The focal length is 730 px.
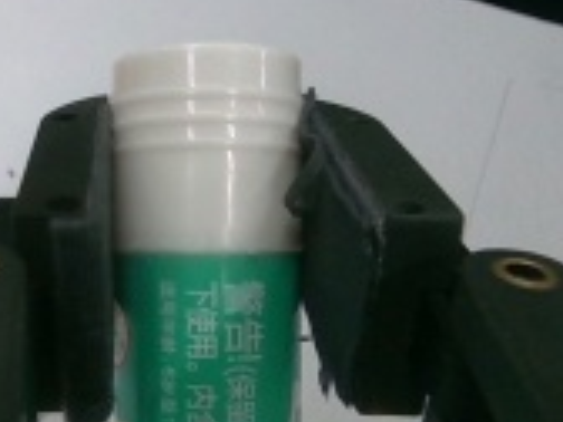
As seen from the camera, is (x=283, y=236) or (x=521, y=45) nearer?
(x=283, y=236)

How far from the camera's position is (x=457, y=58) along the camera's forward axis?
37.3 cm

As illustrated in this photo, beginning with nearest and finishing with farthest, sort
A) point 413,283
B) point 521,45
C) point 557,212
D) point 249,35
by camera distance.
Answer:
point 413,283 → point 557,212 → point 249,35 → point 521,45

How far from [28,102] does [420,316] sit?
0.842 ft

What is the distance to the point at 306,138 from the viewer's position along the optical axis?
0.317 ft

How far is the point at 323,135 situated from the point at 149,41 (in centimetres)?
26.3

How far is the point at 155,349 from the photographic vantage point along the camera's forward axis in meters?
0.085

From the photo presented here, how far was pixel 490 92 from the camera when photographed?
1.179 ft

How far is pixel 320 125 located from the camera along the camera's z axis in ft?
0.320

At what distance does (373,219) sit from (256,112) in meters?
0.024

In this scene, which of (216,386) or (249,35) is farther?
(249,35)

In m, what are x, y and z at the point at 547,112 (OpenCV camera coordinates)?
(0.118, -0.044, 0.356)

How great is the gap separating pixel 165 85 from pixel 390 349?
4.2 centimetres

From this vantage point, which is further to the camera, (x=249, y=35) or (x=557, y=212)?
(x=249, y=35)

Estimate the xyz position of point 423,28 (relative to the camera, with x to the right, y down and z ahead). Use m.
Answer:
(0.069, -0.091, 0.386)

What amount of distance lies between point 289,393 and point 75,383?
28mm

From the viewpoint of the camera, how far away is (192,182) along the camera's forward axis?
8.9 cm

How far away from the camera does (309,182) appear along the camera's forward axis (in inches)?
3.59

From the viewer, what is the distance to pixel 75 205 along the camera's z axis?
0.075 m

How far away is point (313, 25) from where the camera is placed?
0.372 m

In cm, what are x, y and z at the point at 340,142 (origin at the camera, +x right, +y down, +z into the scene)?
(0.7, -0.8, 9.2)

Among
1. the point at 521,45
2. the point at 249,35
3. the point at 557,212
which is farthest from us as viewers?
the point at 521,45

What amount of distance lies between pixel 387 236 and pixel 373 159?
1.5 cm
